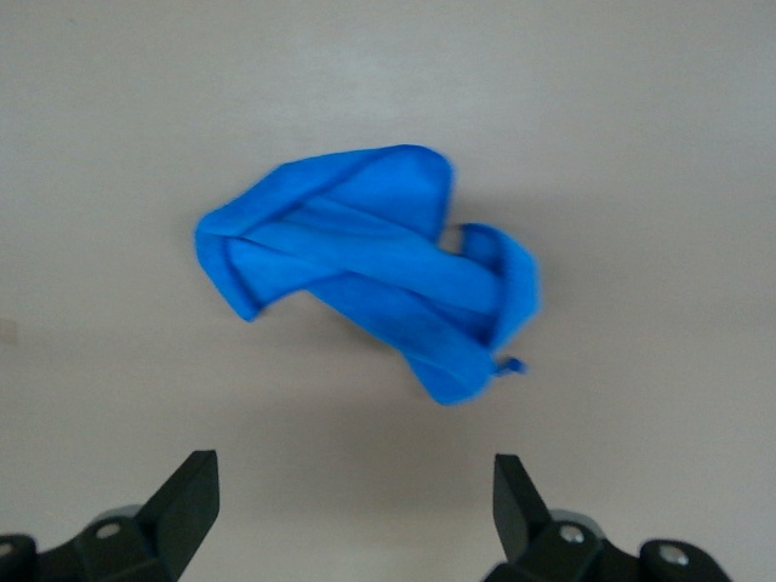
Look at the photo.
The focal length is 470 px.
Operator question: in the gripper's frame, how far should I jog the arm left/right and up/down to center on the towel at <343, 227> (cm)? 2.3 cm to the left; 8.7 cm up
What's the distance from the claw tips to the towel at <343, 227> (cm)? 22.6 cm
